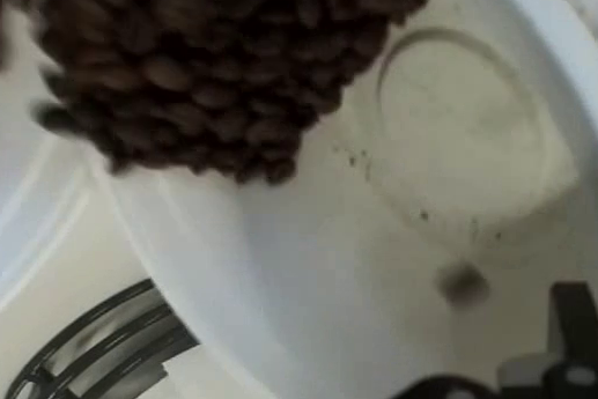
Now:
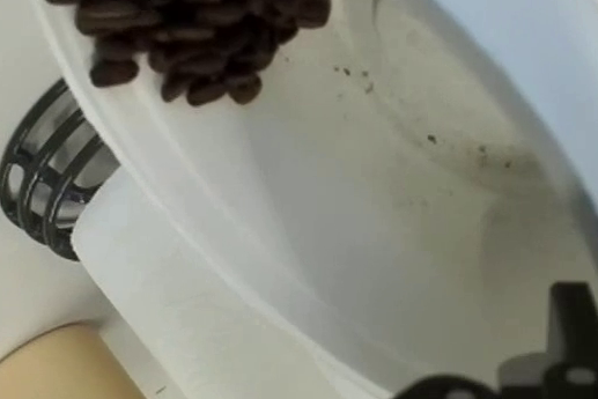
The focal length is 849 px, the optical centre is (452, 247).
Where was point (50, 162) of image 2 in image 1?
[69, 385]
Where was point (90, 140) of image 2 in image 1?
[117, 364]
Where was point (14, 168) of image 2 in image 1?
[27, 385]
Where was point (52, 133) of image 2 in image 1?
[77, 357]
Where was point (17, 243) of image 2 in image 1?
out of view
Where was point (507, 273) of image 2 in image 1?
out of view
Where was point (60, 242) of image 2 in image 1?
out of view
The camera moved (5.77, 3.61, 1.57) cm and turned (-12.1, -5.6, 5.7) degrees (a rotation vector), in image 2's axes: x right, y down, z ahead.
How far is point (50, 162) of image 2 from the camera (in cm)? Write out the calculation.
Match in image 1: (69, 385)
Lens distortion: small
With the camera's turn undone = (69, 385) rotated by (12.1, 5.6, -5.7) degrees = (176, 234)
Parallax in x = 176 - 50 = 126 px
Pixels from centre = 176 - 452 = -276 px
Depth = (focal length * move right - pixels from centre * move ahead) / parallax = (849 * 5.77 - (-276) * 1.57) / 126 = (4898.73 - (-433.32)) / 126 = 5332.05 / 126 = 42.3 cm
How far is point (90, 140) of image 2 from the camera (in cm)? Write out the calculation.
Match in image 1: (117, 364)
Lens distortion: small
With the camera's turn undone = (117, 364) rotated by (12.1, 5.6, -5.7) degrees = (216, 210)
Parallax in x = 216 - 90 = 126 px
Pixels from centre = 216 - 452 = -236 px
Depth = (focal length * move right - pixels from centre * move ahead) / parallax = (849 * 5.77 - (-236) * 1.57) / 126 = (4898.73 - (-370.52)) / 126 = 5269.25 / 126 = 41.8 cm
